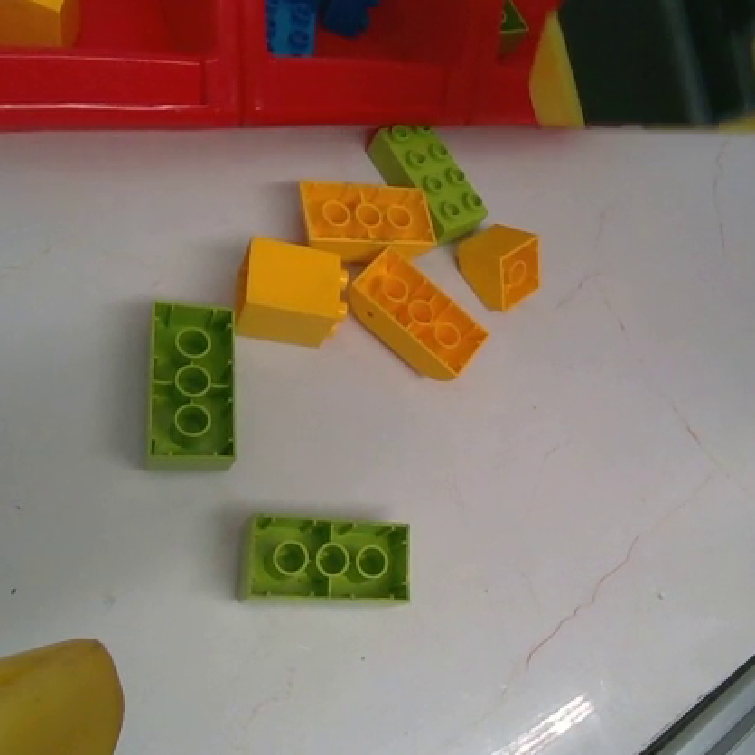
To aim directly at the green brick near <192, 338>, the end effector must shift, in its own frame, down.
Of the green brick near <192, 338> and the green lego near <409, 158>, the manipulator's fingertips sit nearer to the green brick.
